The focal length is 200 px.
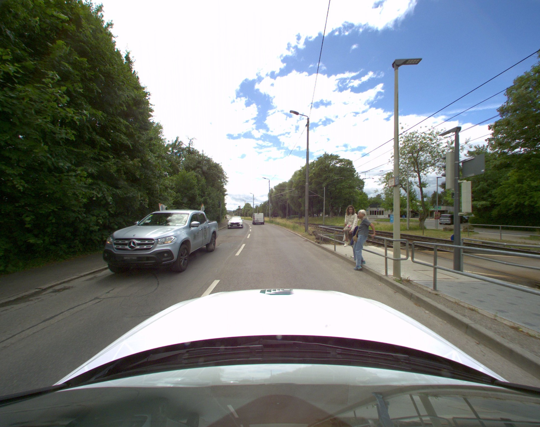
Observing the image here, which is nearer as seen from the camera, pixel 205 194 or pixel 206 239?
pixel 206 239

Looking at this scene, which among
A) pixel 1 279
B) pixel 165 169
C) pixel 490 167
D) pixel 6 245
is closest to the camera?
pixel 1 279

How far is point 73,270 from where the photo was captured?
18.1 ft

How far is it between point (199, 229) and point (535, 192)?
34.4m

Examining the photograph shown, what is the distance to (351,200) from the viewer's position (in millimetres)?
63680

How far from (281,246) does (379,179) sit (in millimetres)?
23758

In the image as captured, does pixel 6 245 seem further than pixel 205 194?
No

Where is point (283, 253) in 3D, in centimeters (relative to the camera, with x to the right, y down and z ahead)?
(39, 161, 798)

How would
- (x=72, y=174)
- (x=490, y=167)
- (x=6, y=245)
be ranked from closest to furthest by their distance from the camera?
(x=6, y=245) → (x=72, y=174) → (x=490, y=167)

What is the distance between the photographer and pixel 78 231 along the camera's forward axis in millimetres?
7372

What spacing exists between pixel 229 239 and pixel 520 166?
2196 centimetres

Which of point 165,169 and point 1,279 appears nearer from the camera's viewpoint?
point 1,279

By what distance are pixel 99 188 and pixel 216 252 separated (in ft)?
15.3

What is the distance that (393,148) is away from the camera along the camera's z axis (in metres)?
4.81

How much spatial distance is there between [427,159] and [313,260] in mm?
23085

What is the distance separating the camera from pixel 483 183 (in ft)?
105

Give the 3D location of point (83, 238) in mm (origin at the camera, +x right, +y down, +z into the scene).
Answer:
(-6990, 953, 7416)

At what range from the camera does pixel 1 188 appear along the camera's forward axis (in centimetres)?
486

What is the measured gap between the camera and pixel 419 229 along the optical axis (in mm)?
22497

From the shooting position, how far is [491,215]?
27709mm

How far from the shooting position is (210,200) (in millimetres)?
23110

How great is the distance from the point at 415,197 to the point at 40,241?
30.0m

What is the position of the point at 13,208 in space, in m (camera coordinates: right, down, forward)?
(-6.44, -0.10, 4.99)
